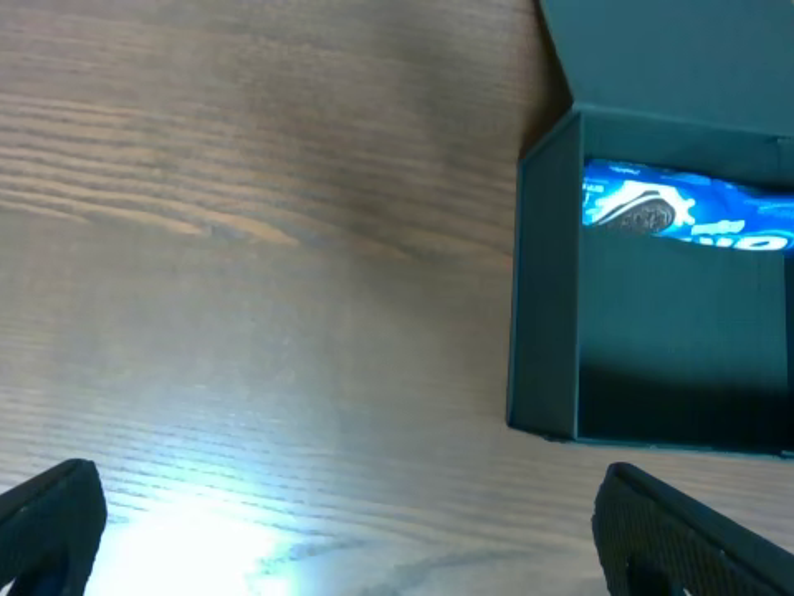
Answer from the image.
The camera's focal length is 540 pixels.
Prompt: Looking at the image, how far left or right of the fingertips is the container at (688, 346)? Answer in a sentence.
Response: The TCP must translate sideways to align with the container at (688, 346), by 9.2 inches right.

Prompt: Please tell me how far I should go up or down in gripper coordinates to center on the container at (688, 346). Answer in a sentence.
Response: The up/down move of the end effector in its own frame that lines it up with the container at (688, 346) is 4.6 inches down.

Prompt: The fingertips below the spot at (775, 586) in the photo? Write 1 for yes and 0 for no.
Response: 0.

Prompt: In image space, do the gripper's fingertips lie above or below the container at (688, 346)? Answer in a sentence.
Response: The gripper's fingertips appear below the container at (688, 346) in the picture.

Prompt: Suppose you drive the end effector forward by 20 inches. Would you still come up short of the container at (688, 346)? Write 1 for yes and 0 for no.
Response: 0

